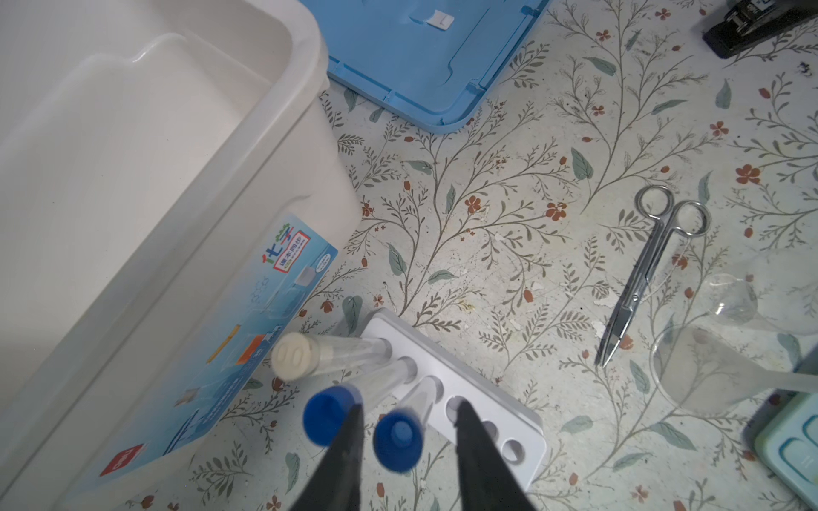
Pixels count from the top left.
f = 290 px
compared to the scissors at pixel (666, 219), the cream-capped tube at pixel (305, 354) is more to the left in this shot.
Vertical direction of the scissors at pixel (666, 219) from the cream-capped tube at pixel (305, 354) in the frame: up
To place the white plastic tub at pixel (168, 142) at the scissors at pixel (666, 219), the robot would have to move it horizontally to the right in the image.
the depth move for the white plastic tub at pixel (168, 142) to reach the cream-capped tube at pixel (305, 354), relative to the camera, is closer
The scissors at pixel (666, 219) is the target; the vertical direction the white plastic tub at pixel (168, 142) needs to travel in the image is down.
